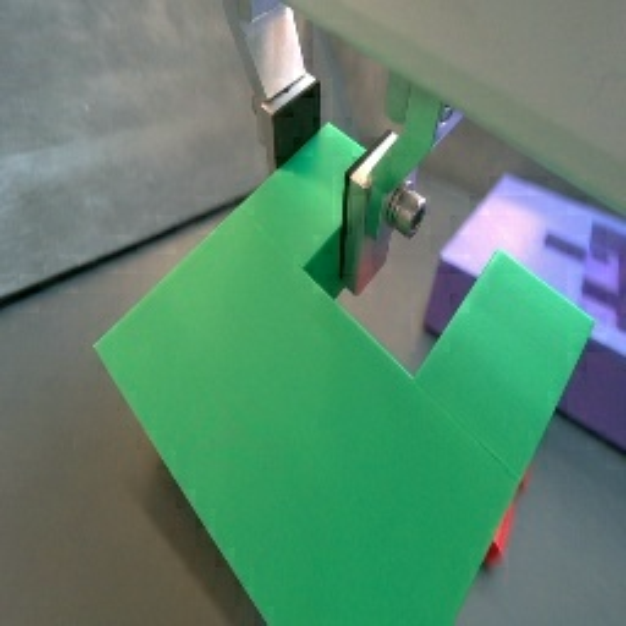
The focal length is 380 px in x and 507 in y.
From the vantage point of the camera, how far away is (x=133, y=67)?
0.388 metres

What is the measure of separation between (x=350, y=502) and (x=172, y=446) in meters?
0.045

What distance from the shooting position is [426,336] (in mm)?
325

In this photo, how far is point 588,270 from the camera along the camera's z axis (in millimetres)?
370

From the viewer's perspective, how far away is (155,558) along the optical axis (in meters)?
0.182

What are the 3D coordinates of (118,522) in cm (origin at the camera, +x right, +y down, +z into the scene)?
(-9.4, 7.9, 19.1)

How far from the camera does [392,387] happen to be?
0.319 feet

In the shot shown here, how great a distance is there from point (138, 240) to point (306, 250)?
28.2cm

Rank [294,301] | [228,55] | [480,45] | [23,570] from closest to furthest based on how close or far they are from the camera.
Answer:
[480,45] → [294,301] → [23,570] → [228,55]

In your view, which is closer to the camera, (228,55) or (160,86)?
(160,86)

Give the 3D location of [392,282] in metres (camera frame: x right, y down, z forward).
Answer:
(0.085, -0.022, 0.375)

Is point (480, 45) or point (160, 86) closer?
point (480, 45)

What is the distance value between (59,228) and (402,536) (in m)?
0.328

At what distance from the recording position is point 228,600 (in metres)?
0.174

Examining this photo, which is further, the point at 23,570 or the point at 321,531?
the point at 23,570

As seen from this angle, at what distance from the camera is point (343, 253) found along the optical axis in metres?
0.129

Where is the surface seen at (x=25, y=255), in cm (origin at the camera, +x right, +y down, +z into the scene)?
(-21.4, -3.3, 28.8)

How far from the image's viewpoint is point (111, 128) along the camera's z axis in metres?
0.358

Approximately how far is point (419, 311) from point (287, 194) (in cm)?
24.7

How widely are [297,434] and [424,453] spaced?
3.0 centimetres

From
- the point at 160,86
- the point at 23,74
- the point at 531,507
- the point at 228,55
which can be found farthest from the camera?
the point at 228,55

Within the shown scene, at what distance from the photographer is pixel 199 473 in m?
0.091

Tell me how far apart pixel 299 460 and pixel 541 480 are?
0.221 metres
